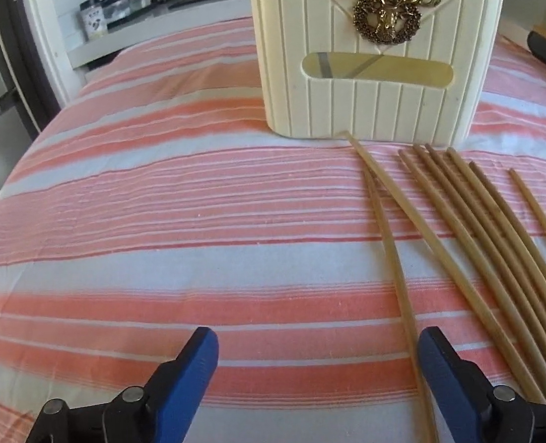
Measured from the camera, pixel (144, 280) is 153 millimetres away.
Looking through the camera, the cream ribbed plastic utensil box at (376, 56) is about 159 millimetres away.
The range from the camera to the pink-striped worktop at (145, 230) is 176 millimetres.
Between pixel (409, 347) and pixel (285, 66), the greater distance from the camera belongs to pixel (285, 66).
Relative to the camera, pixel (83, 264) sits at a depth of 167 millimetres.
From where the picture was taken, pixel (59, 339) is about 134 millimetres away.
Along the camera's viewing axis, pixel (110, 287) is 152 millimetres out.
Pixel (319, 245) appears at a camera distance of 152 millimetres.
